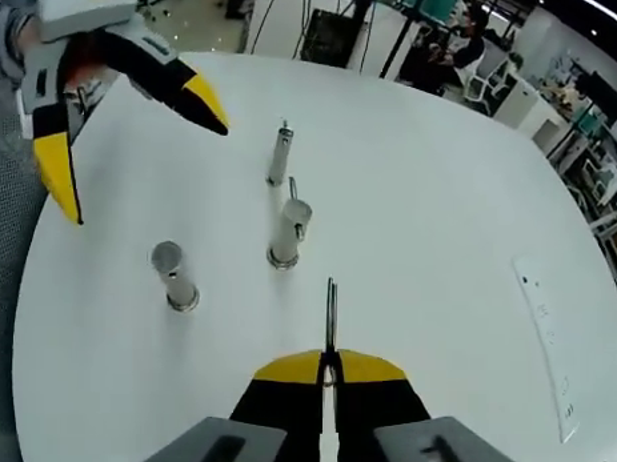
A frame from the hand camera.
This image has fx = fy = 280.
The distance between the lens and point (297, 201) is 19.1 cm.
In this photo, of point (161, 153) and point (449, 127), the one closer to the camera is point (161, 153).
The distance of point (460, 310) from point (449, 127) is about 40.4 cm.
